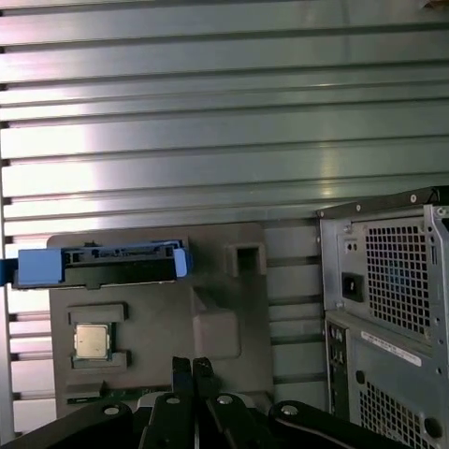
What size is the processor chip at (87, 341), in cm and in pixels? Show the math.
Physical span ≈ 3.4 cm
Opposite edges: (74, 341), (109, 341)
Apparent span = 109 − 74 = 35 px
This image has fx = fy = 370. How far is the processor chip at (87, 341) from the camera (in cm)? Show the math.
Depth = focal length × physical span / apparent span = 370 × 3.4 / 35 = 35.9 cm
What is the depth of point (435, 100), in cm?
38.4
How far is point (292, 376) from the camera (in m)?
0.373
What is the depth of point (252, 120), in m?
0.382
